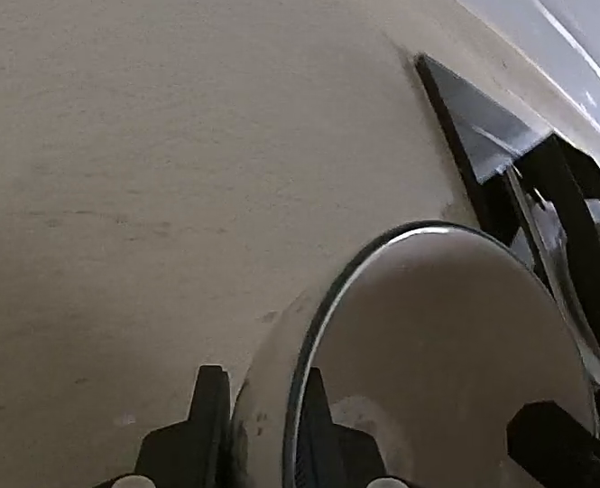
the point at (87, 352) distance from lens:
154 millimetres.
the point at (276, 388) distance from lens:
88 millimetres.
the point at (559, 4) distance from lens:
508 millimetres.
